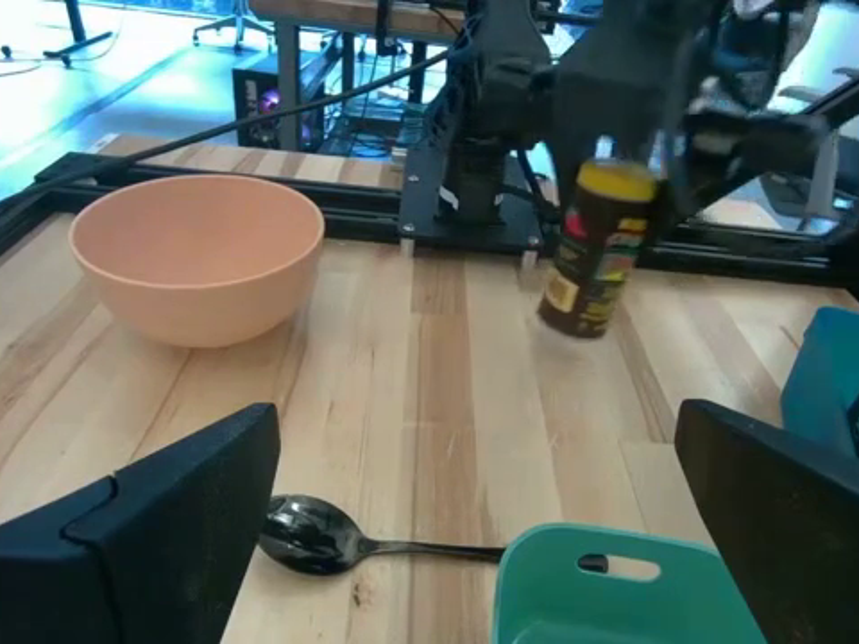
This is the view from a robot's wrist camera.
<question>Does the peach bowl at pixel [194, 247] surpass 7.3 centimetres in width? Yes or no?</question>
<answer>Yes.</answer>
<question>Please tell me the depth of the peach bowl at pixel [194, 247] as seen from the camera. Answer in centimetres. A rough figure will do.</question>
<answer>42 centimetres.</answer>
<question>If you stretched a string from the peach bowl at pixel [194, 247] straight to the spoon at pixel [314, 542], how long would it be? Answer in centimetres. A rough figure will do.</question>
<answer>25 centimetres.</answer>
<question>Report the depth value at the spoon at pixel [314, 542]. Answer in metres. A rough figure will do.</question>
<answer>0.26 metres.</answer>
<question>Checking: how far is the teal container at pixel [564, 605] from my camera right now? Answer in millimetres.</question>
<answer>242 millimetres.</answer>
